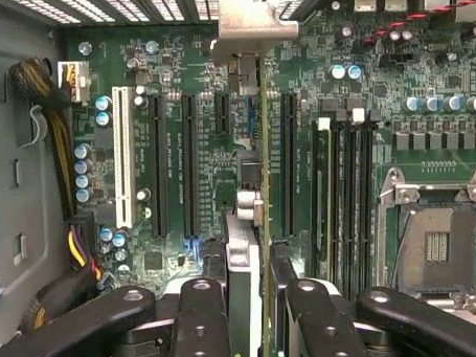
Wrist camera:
[request] What's the bare CPU socket @ [436, 239]'s width?
[reply] 4.7 centimetres
[request] Where along the depth axis is the bare CPU socket @ [436, 239], counting from the camera?
[reply] 26.1 centimetres
[request] Please tell me the depth of the green motherboard @ [200, 144] as seen from the camera.
[reply] 26.0 centimetres
